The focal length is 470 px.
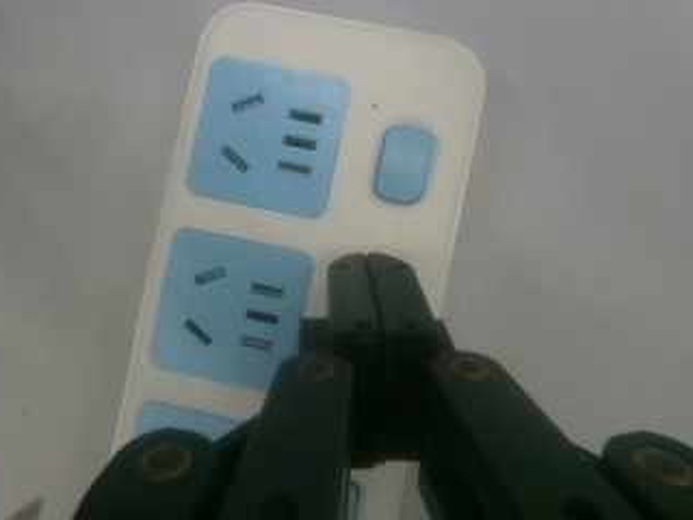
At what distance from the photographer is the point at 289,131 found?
10.9 centimetres

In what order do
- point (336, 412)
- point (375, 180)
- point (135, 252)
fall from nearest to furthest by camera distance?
point (336, 412) → point (375, 180) → point (135, 252)

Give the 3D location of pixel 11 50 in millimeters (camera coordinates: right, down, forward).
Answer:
(-104, -65, 140)

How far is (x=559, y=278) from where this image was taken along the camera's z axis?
0.141 m

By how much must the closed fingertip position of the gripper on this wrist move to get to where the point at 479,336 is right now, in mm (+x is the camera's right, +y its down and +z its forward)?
(36, 16, 28)

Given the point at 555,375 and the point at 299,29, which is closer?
the point at 299,29

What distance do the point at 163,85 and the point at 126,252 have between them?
5.2 cm

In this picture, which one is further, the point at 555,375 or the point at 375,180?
the point at 555,375

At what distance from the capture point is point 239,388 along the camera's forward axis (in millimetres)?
108

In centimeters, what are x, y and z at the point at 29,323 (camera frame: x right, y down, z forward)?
(-9.8, 2.0, 13.9)

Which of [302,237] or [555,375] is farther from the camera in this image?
[555,375]

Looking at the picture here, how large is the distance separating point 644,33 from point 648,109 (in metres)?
0.023

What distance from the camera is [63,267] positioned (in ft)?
0.458

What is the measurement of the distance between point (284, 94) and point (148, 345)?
0.068 metres

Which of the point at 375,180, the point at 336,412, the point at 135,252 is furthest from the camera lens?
the point at 135,252

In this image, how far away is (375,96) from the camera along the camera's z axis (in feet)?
0.352

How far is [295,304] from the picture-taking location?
0.107 meters

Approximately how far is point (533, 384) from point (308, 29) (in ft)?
0.379

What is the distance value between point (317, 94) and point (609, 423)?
0.125 meters

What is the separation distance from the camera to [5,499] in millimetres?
139

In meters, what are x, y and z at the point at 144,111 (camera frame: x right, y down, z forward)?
(-0.062, -0.045, 0.141)

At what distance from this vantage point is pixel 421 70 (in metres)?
0.106

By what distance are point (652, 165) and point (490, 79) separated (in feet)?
0.177

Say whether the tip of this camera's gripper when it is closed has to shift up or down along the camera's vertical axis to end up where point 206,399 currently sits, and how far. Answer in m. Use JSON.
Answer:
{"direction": "down", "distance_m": 0.026}

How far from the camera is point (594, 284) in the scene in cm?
14.1

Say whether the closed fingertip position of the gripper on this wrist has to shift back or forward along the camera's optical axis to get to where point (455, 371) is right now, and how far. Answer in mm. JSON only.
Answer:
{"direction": "back", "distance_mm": 44}

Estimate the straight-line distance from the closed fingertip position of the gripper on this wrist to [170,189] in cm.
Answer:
5.2
